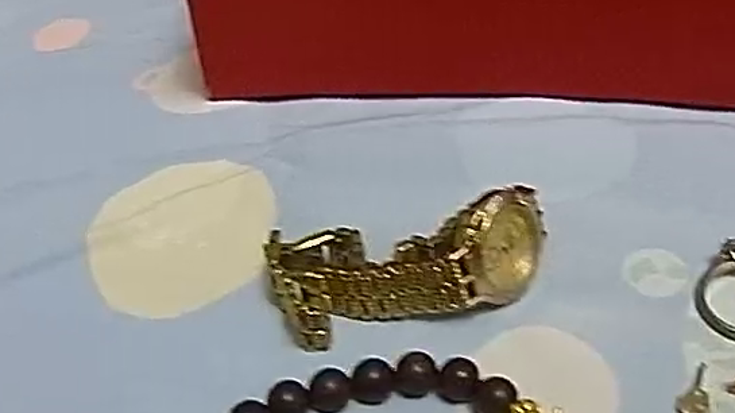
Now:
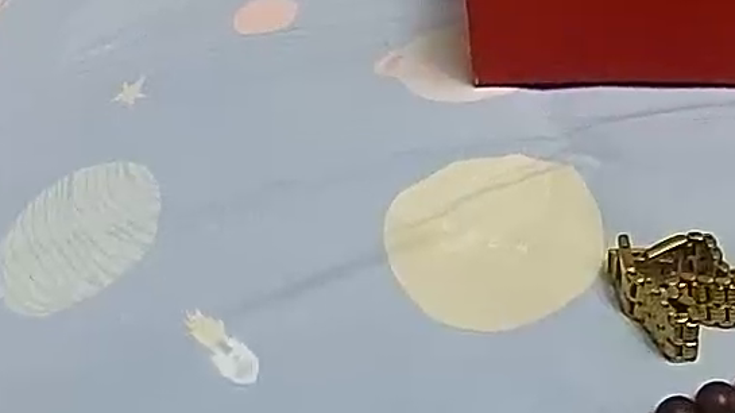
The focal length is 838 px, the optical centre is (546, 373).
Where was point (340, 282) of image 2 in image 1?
[47, 273]
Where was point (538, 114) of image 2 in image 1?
[257, 123]
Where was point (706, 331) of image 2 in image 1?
[340, 322]
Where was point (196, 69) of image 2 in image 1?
out of view
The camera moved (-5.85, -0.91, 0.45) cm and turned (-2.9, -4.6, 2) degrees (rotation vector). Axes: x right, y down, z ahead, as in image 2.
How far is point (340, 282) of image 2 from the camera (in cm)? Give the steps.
Same point in image 1: (47, 273)
Lens distortion: too large to triangulate
Depth ~ 16.8 cm
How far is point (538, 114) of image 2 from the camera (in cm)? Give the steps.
Same point in image 1: (257, 123)
Lens distortion: too large to triangulate
Depth ~ 19.4 cm
